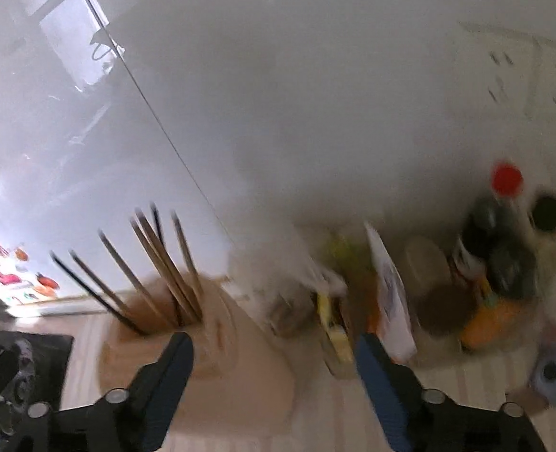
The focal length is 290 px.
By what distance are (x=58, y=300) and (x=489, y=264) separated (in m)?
0.774

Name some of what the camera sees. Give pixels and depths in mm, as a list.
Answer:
- paper packet (390,299): 234 mm

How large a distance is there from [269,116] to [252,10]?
9.6 cm

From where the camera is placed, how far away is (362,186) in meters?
0.295

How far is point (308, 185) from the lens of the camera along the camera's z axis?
0.297 meters

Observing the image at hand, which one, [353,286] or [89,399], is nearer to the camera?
[353,286]

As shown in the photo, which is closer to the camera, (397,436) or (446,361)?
(397,436)

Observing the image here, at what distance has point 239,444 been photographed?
0.317 m

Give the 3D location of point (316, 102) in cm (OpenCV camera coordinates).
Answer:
(3.2, -10.5, 23.3)

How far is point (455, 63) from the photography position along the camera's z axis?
0.621ft

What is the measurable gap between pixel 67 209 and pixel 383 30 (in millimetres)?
406

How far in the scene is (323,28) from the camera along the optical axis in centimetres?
18.5

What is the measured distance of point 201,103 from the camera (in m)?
0.234

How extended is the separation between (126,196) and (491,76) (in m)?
0.400

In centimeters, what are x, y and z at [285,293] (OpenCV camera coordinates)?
(1.0, 9.3, 39.4)

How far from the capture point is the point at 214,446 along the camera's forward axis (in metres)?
0.322

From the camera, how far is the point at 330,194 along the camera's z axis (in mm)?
305

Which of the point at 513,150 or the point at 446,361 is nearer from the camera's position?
the point at 513,150
